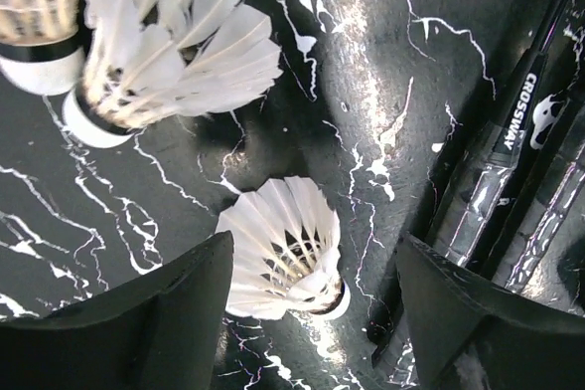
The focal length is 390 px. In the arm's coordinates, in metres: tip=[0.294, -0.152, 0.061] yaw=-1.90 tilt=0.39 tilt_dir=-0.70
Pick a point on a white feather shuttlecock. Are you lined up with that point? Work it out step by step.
White feather shuttlecock: at (283, 247)
Spot straight below the gripper: (301, 184)
Error right in the picture ≈ -0.012 m
Error up in the picture ≈ -0.025 m
Picture right, in the arm's axes = (cos(yaw), sin(yaw)) = (cos(-1.90), sin(-1.90)) = (-0.323, -0.946)
Picture up, in the arm's axes = (-sin(yaw), cos(yaw)) = (0.946, -0.323)
Move = error right × picture right + error up × picture up = -0.012 × (-0.323, -0.946) + (-0.025) × (0.946, -0.323) = (-0.020, 0.019) m
Goal = tip + move = (0.294, -0.152) + (-0.020, 0.019) = (0.274, -0.133) m
Distance to move = √((-0.020)² + 0.019²) = 0.028 m
Lined up (within 0.02 m)? 0.028 ≥ 0.02, so no
